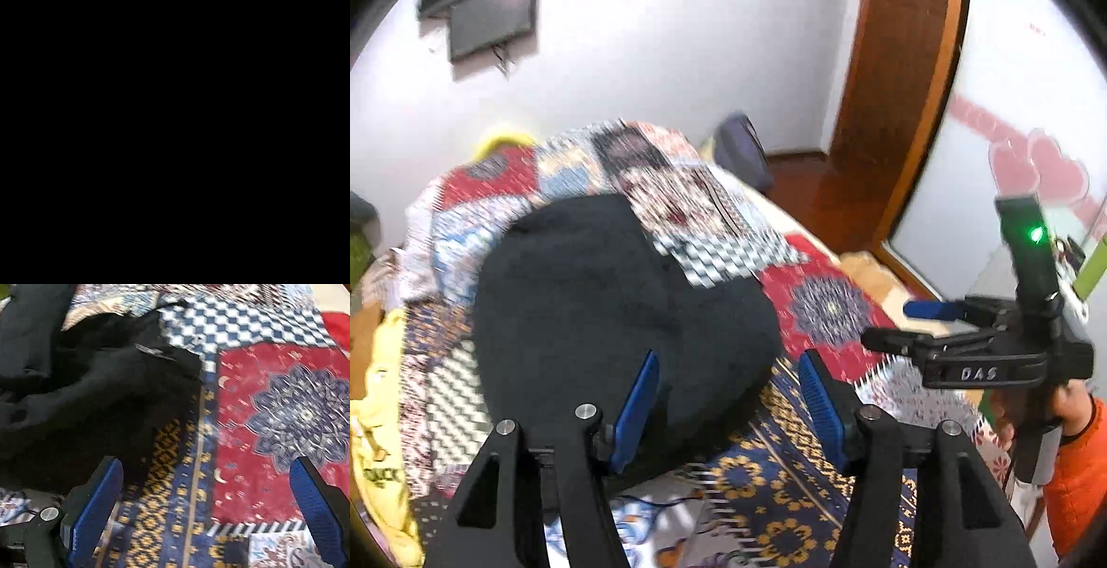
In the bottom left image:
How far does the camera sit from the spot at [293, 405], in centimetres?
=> 24.2 centimetres.
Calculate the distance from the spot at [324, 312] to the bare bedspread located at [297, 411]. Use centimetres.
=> 20.3 centimetres.
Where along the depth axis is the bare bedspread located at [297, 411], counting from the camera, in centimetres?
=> 23.9 centimetres.
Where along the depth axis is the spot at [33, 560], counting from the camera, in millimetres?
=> 60 millimetres.
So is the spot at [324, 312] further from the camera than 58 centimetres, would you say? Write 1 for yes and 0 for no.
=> 0
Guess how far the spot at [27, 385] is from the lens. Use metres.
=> 0.195 metres.
